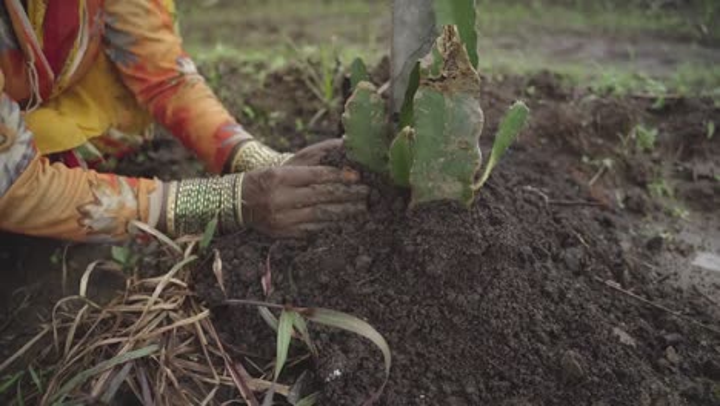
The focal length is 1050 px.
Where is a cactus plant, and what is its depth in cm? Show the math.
Position in the image: (446, 128)
Endpoints: (440, 199), (456, 28)
Apparent size = sqrt((456 - 440)^2 + (199 - 28)^2) = 172 px
Physical size ≈ 22.0 cm
Depth = focal length * physical size / apparent size = 1050 * 22.0 / 172 = 134.3 cm
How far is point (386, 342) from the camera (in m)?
1.37
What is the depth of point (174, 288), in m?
1.49
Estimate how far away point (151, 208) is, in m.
1.56
